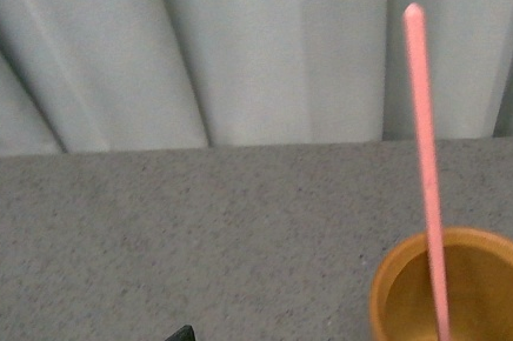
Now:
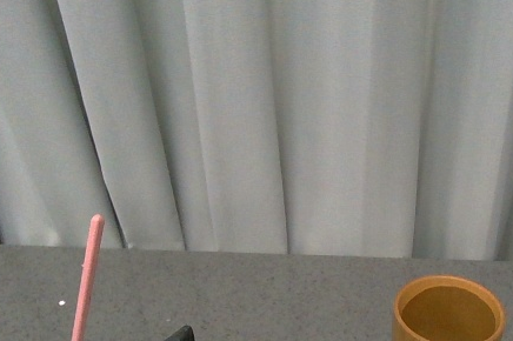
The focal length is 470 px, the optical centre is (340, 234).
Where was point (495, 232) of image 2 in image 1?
[499, 97]
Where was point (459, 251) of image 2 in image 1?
[447, 128]
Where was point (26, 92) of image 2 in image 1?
out of view
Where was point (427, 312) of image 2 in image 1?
[410, 293]
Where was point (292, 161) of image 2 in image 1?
[187, 7]
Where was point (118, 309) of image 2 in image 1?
out of view
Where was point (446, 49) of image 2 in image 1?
out of view
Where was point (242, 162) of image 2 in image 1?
[101, 16]
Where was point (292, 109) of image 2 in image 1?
out of view
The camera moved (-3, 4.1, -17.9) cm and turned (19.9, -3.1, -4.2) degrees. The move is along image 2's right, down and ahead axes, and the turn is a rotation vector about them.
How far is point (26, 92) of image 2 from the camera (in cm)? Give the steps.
In image 1: out of view, so can't triangulate
Depth by eye ≈ 53.5 cm
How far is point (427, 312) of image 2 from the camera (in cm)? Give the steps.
In image 1: (410, 293)
Lens distortion: small
Corrected for the turn = (410, 293) rotated by (-19.9, 3.1, 4.2) degrees = (435, 483)
Parallax in y = 483 - 312 = 171 px
Pixels from centre = 483 - 234 = 249 px
Depth = (focal length · move down - pixels from centre · move ahead) / parallax = (470 · 4.1 - 249 · (-17.9)) / 171 = (1927 - (-4457.1)) / 171 = 6384.1 / 171 = 37.3 cm
